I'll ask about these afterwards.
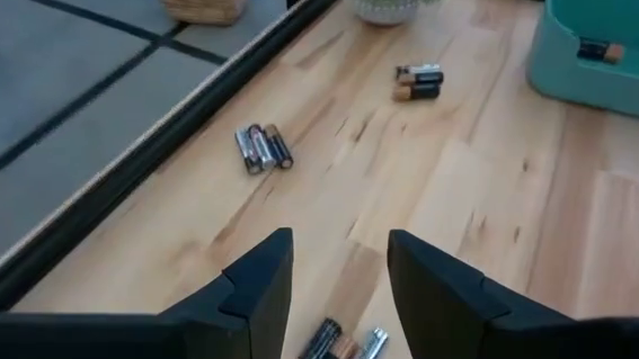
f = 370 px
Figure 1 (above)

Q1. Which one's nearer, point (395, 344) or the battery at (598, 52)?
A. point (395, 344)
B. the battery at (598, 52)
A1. A. point (395, 344)

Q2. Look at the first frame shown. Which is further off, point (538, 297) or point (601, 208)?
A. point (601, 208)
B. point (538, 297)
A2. A. point (601, 208)

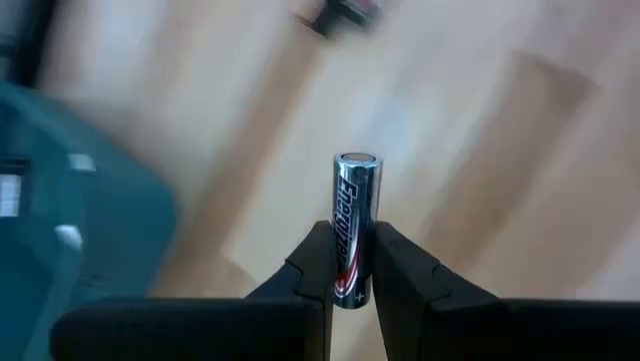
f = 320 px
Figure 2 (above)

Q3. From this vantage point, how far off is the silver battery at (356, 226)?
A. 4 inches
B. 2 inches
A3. A. 4 inches

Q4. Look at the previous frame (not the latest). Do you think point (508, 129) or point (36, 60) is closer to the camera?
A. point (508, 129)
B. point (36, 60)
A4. A. point (508, 129)

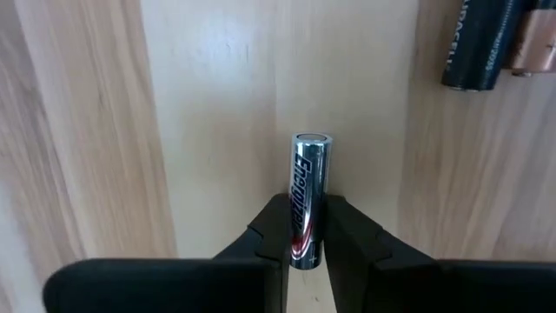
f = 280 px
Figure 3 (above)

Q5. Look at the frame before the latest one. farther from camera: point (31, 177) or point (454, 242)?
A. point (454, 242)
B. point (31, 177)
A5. B. point (31, 177)

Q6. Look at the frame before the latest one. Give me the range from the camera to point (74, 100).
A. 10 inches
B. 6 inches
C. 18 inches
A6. A. 10 inches

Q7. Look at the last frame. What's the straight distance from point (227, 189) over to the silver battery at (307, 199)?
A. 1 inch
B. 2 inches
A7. A. 1 inch

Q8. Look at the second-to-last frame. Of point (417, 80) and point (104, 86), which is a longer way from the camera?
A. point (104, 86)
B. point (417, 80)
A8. A. point (104, 86)

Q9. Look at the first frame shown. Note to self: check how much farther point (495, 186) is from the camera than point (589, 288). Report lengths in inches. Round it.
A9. 2 inches.

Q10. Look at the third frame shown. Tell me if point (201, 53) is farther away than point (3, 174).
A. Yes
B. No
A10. B. No

